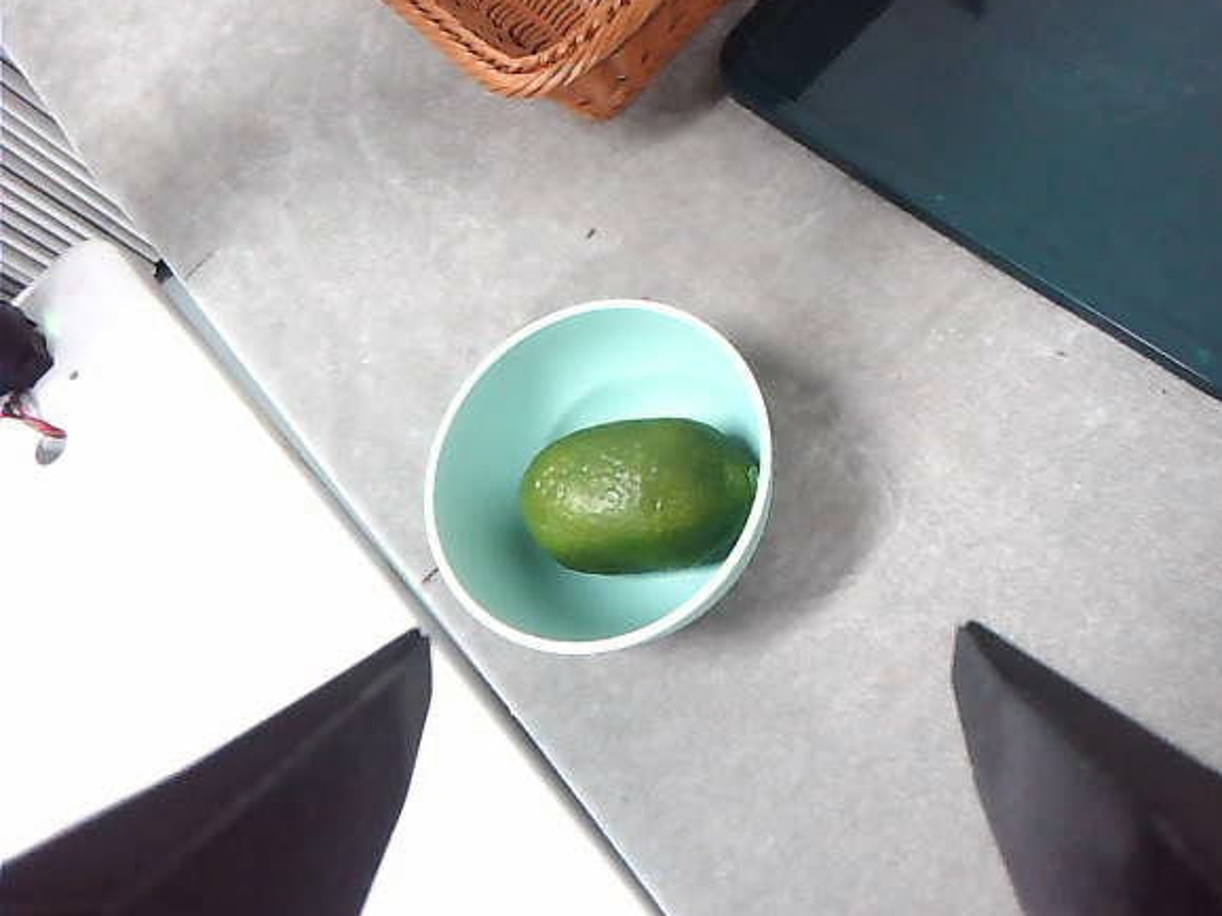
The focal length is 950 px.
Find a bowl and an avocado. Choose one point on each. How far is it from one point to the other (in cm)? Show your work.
Bowl: pixel (490, 433), depth ≈ 34.0 cm
Avocado: pixel (638, 494), depth ≈ 30.3 cm
Gap across the image ≈ 5.8 cm
Depth gap = 34.0 - 30.3 = 3.7 cm
Distance = √(gap across the image² + depth gap²) = √(5.8² + 3.7²) = 6.9 cm
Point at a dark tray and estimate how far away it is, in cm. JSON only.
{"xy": [1100, 157], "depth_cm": 34.8}
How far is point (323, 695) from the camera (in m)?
0.102
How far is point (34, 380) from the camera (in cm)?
48.1
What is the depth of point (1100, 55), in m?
0.364
